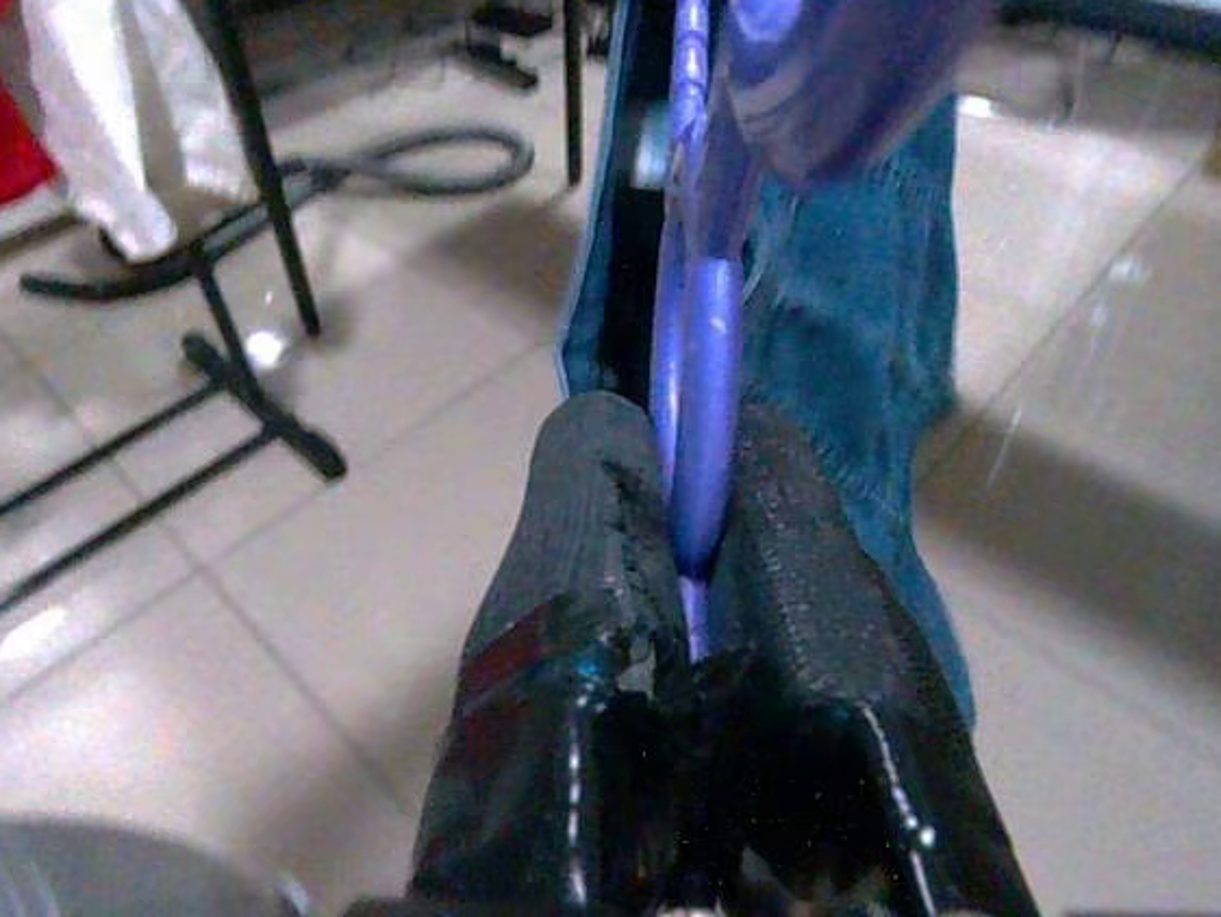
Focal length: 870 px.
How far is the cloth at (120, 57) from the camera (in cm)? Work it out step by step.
True span ≈ 14.3 cm
Endpoints: (37, 94), (191, 27)
Span in the image = √((191 - 37)² + (94 - 27)²) = 168 px
Depth = focal length × true span / span in the image = 870 × 14.3 / 168 = 74.1 cm
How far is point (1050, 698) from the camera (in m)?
0.851
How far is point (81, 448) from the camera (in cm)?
118.4
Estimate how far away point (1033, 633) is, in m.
0.897
